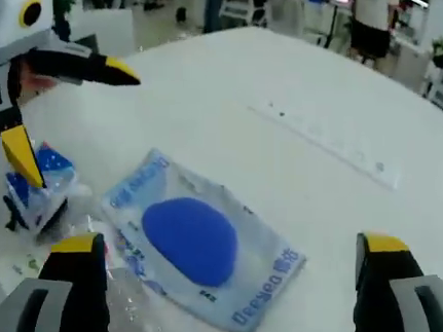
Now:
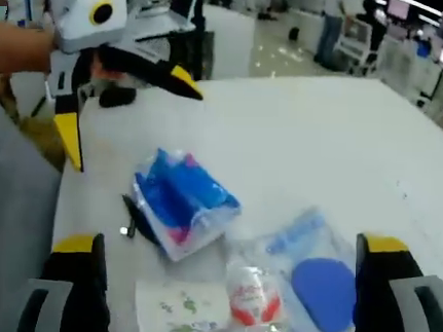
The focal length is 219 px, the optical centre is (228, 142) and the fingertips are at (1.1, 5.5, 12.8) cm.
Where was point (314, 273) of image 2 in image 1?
[166, 217]
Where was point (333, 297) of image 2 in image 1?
[199, 243]
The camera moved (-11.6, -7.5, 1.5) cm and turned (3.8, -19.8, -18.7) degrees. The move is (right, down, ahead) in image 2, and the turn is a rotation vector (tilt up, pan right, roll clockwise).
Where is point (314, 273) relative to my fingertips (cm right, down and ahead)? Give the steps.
In image 1: (166, 217)
Lens distortion: too large to triangulate
Depth ≈ 20.9 cm
Right of the camera ≈ 10.1 cm
Down from the camera ≈ 15.6 cm
Offset = (right, down, depth) - fingertips = (10.1, 15.6, 20.9) - (1.1, 5.5, 12.8) = (9.0, 10.1, 8.1) cm
Between the fingers? no
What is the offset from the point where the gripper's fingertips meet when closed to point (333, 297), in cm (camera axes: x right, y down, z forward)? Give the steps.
In image 1: (199, 243)
Lens distortion: too large to triangulate
Depth ≈ 18.2 cm
Right of the camera ≈ 12.1 cm
Down from the camera ≈ 17.9 cm
Offset = (right, down, depth) - fingertips = (12.1, 17.9, 18.2) - (1.1, 5.5, 12.8) = (11.0, 12.4, 5.4) cm
Between the fingers? no
